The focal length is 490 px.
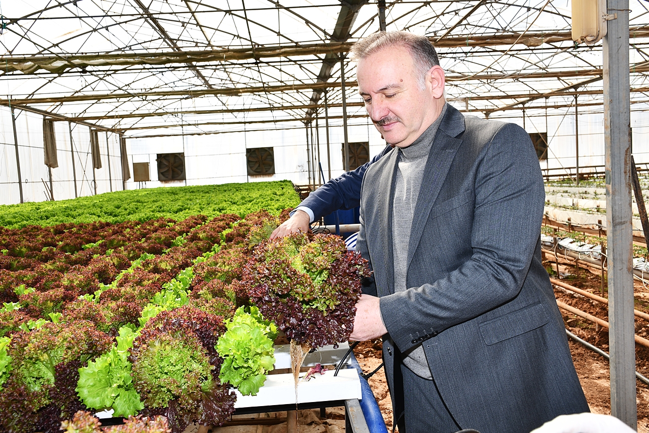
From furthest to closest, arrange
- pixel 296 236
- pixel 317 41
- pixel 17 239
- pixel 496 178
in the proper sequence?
pixel 317 41 > pixel 17 239 > pixel 296 236 > pixel 496 178

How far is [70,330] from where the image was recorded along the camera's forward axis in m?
1.98

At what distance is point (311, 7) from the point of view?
36.4ft

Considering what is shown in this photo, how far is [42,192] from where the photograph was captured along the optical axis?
23.9 meters

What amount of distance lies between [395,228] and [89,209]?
10.2 m

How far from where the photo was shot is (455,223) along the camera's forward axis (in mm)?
1679

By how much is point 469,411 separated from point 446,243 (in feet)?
1.96

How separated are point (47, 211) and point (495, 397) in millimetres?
10852

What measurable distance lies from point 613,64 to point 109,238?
4916mm

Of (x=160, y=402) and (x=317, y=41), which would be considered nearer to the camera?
(x=160, y=402)

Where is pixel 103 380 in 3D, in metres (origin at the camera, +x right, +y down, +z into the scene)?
(-0.83, 0.61, 1.81)

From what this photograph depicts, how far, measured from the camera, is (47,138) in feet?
70.5

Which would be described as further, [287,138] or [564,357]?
[287,138]

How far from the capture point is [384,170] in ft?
7.08

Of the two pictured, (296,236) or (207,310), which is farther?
(207,310)

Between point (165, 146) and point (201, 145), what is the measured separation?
8.28 feet

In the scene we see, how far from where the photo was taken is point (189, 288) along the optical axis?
3.25 metres

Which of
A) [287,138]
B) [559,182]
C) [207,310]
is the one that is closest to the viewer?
[207,310]

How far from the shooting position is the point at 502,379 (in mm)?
1695

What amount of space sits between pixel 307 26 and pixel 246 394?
505 inches

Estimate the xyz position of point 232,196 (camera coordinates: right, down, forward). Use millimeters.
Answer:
(-2425, -534, 12797)

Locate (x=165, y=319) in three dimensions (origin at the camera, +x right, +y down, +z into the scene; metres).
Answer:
(-0.65, 0.41, 1.97)

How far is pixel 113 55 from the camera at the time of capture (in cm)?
1201
